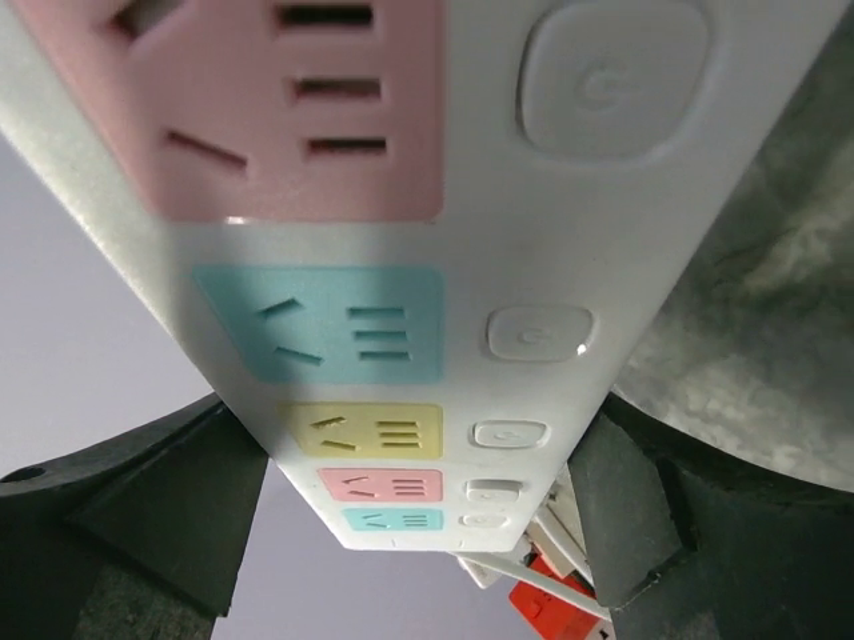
### Could you estimate how far the white power strip is from the camera? Give it in mm.
Roughly 70mm.

